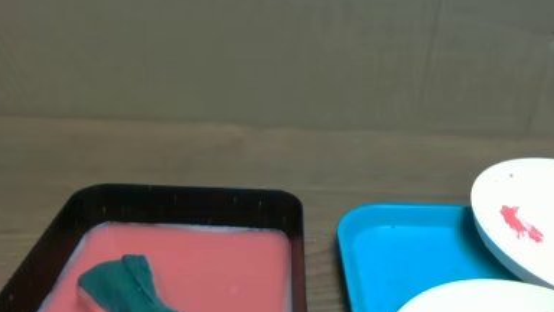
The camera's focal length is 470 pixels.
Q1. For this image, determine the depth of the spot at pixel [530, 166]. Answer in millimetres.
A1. Around 447 millimetres

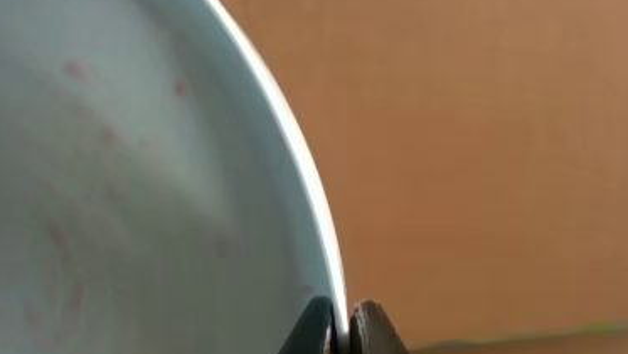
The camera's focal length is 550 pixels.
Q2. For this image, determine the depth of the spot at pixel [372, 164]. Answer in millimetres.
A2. Around 580 millimetres

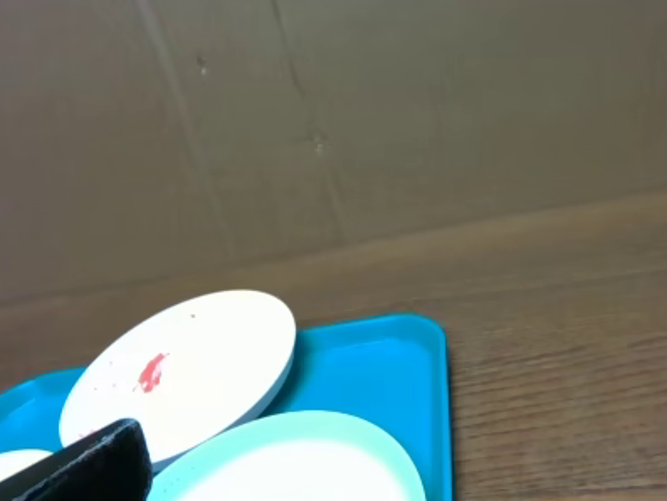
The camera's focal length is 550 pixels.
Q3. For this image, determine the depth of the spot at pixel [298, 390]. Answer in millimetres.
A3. Around 418 millimetres

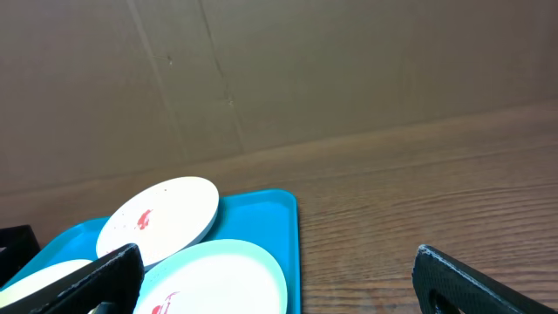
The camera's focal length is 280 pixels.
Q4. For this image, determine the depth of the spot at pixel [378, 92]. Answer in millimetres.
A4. Around 561 millimetres

